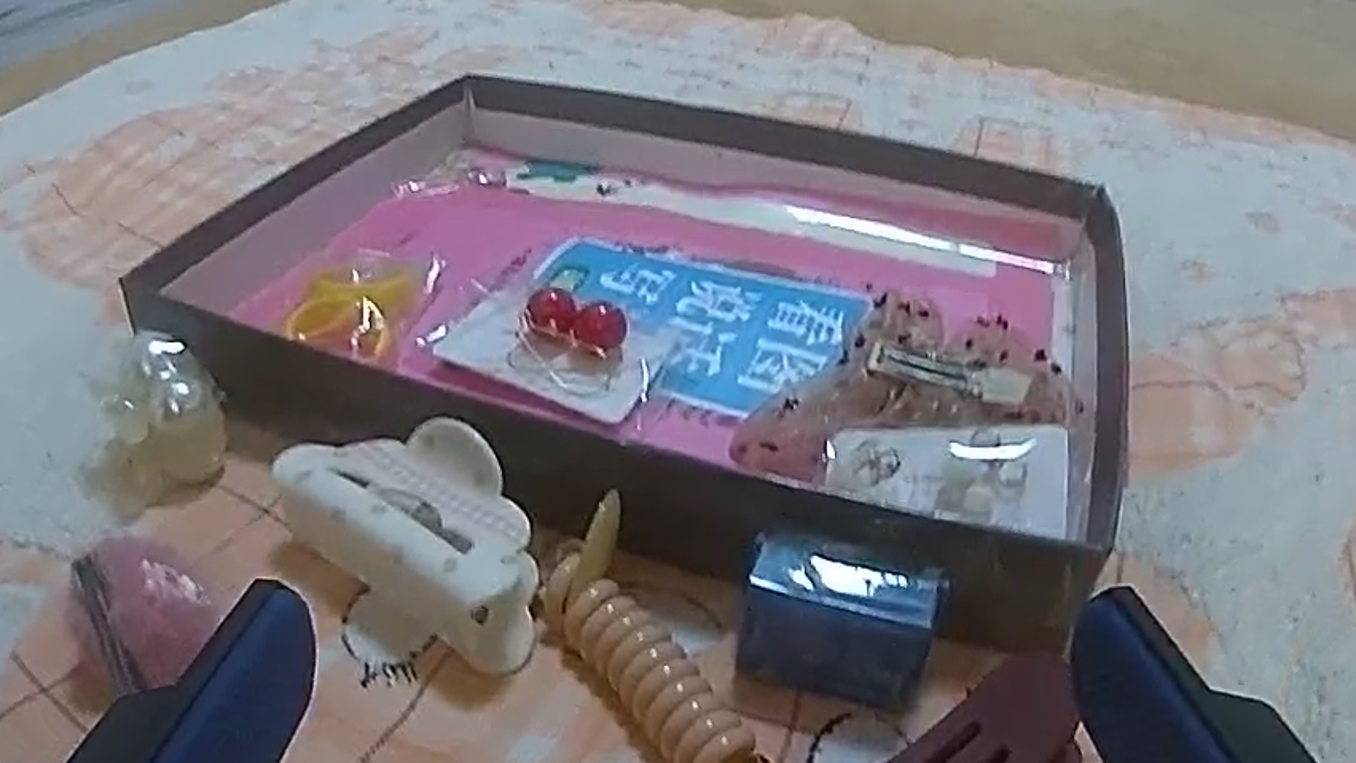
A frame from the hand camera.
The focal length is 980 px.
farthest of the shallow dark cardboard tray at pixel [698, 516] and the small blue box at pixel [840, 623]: The shallow dark cardboard tray.
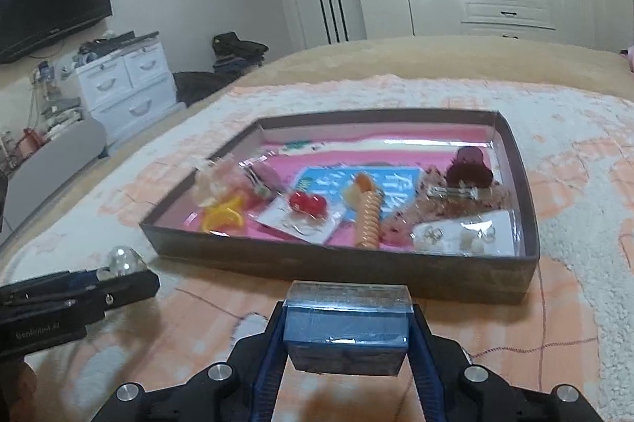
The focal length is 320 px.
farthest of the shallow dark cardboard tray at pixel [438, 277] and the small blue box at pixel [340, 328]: The shallow dark cardboard tray.
